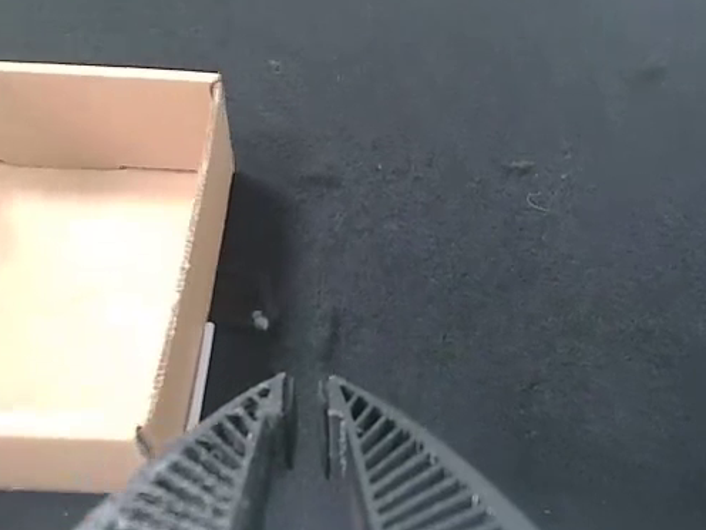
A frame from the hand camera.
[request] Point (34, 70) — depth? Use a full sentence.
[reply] The distance from the camera to point (34, 70) is 27 centimetres.
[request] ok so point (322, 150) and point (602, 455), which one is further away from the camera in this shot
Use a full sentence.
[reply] Of the two, point (322, 150) and point (602, 455), the farther is point (322, 150).
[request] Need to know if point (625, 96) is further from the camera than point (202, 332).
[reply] Yes
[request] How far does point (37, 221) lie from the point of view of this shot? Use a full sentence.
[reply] The camera is separated from point (37, 221) by 30 centimetres.
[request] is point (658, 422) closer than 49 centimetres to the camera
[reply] Yes
